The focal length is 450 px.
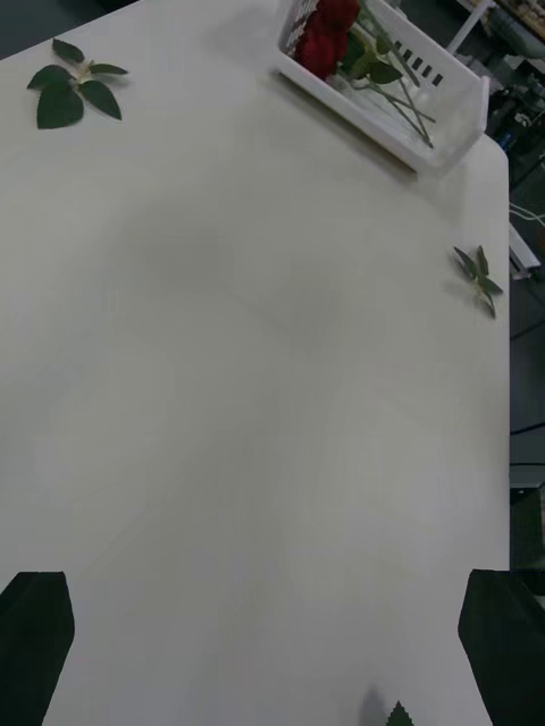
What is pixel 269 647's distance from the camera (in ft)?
1.042

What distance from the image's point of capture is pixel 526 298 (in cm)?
236.8

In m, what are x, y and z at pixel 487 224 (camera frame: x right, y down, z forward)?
(0.402, -0.258, 0.817)

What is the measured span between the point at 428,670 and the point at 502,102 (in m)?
1.427

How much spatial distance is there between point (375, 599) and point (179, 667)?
168mm

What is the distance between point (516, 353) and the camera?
82.74 inches

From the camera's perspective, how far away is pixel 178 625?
300 millimetres

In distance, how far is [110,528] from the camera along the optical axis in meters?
0.311

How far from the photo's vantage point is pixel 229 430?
0.386 metres

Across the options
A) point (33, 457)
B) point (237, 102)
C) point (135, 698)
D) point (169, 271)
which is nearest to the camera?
point (135, 698)

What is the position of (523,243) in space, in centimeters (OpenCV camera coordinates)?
(144.6, -68.5, 251.5)

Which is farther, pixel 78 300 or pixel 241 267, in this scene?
pixel 241 267

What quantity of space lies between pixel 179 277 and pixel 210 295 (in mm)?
35

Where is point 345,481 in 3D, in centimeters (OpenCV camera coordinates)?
(7.0, 11.0, 41.3)

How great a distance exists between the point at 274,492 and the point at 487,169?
0.907 m

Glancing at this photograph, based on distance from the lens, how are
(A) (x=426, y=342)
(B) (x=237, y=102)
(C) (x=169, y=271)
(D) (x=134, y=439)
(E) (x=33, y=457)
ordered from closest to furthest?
(E) (x=33, y=457) → (D) (x=134, y=439) → (C) (x=169, y=271) → (A) (x=426, y=342) → (B) (x=237, y=102)

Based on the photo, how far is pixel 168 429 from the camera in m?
0.363

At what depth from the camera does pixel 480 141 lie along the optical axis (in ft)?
3.335

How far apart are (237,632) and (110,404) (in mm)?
193

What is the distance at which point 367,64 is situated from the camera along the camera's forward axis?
0.755 meters

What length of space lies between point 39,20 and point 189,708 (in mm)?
2352

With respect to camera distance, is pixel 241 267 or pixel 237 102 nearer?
pixel 241 267

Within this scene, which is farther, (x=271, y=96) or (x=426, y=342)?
(x=271, y=96)
